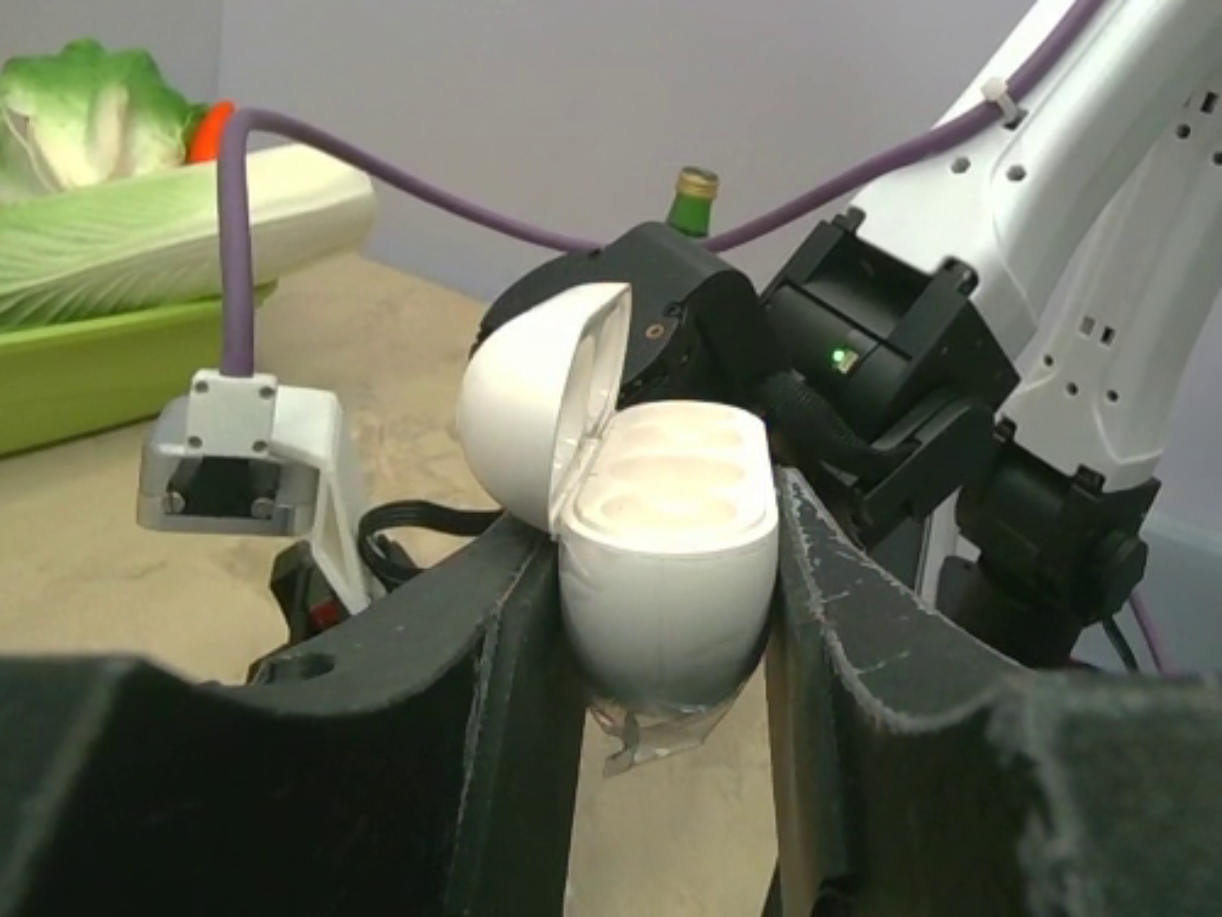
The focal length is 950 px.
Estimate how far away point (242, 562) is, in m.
0.455
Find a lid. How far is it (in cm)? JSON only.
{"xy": [540, 381], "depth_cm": 11.5}
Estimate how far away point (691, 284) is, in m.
0.228
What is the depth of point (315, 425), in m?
0.244
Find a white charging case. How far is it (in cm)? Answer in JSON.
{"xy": [654, 496], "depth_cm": 12.3}
